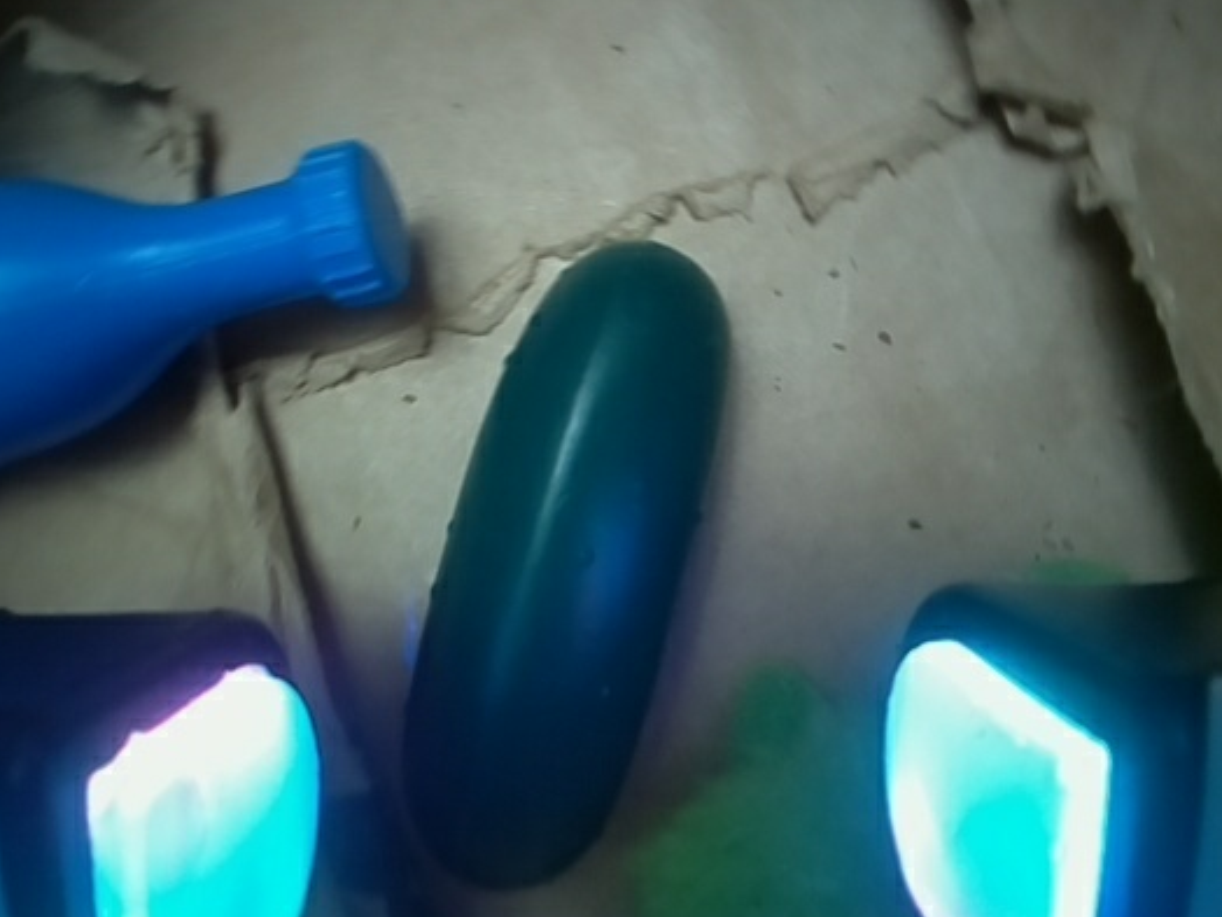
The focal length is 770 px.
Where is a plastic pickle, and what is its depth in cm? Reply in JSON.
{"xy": [570, 558], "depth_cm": 7.5}
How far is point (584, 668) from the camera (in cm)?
7.5
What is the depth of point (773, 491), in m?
0.09
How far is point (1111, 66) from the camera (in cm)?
8.6
